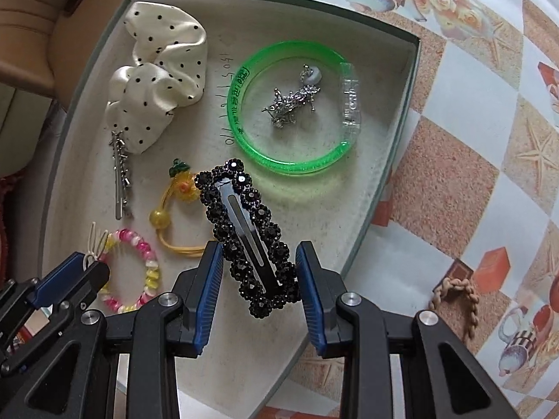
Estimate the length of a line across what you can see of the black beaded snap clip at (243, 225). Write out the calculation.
Actual size ≈ 7.9 cm
Edge pixels: (217, 166), (280, 308)
Size in the image = sqrt((280 - 217)^2 + (308 - 166)^2) = 155 px
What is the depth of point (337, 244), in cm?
14.1
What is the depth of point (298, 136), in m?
0.148
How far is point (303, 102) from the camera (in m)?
0.143
